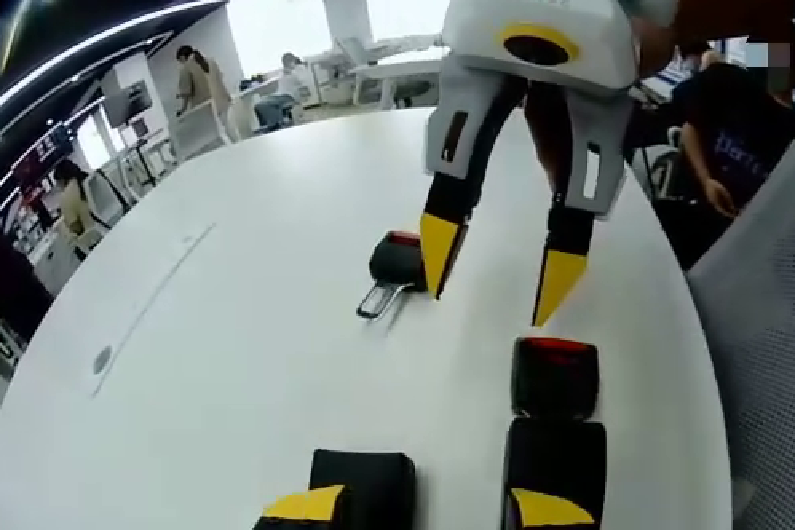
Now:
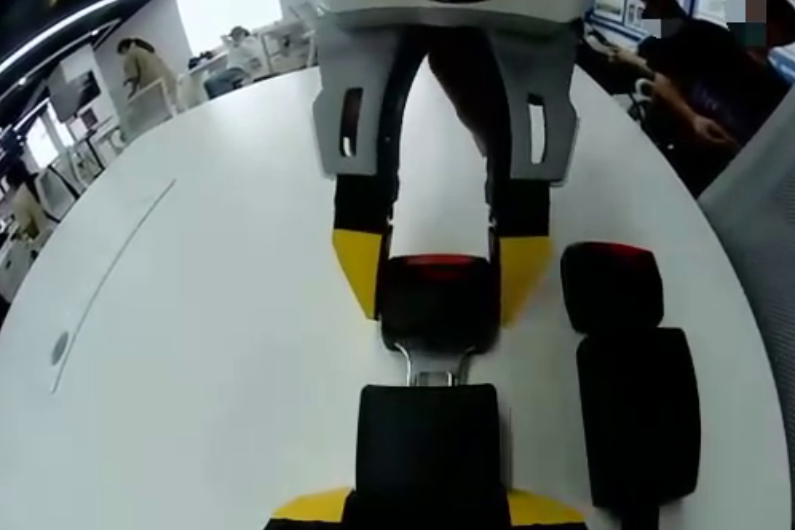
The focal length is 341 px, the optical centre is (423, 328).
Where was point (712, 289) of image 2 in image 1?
[681, 378]
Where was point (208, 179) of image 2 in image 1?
[252, 222]
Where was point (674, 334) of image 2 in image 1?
[596, 429]
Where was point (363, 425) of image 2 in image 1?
[326, 460]
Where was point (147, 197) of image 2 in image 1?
[198, 225]
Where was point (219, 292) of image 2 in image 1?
[248, 333]
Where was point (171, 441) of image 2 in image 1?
[194, 443]
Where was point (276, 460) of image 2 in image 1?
[270, 472]
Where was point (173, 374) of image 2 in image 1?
[203, 392]
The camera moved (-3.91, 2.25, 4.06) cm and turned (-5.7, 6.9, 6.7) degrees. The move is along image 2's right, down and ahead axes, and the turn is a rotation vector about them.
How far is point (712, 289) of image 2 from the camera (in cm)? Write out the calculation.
In image 1: (681, 378)
Lens distortion: too large to triangulate
Estimated depth ≈ 17.3 cm
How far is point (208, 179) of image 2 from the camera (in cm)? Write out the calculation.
In image 1: (252, 222)
Lens distortion: too large to triangulate
Estimated depth ≈ 29.4 cm
